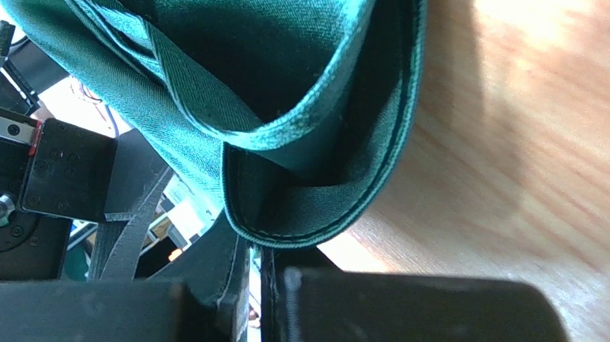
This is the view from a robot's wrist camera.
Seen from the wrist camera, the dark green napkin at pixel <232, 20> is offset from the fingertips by 4 mm to the left.
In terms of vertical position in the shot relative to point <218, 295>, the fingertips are further up.
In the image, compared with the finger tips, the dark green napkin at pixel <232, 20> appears higher.
